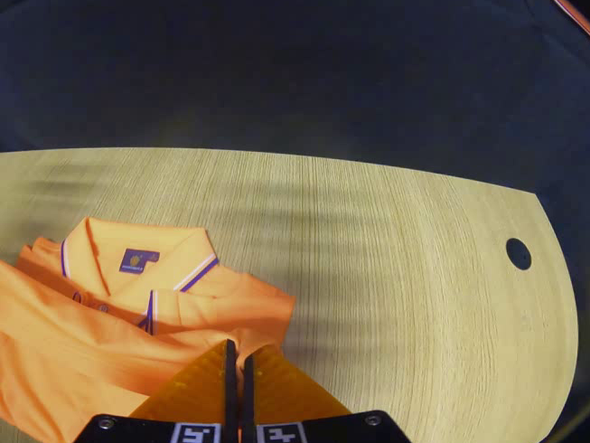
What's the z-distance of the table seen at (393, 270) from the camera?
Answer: 268 mm
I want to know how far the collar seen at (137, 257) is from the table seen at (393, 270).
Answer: 243 mm
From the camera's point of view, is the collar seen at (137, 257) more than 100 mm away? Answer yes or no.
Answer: yes
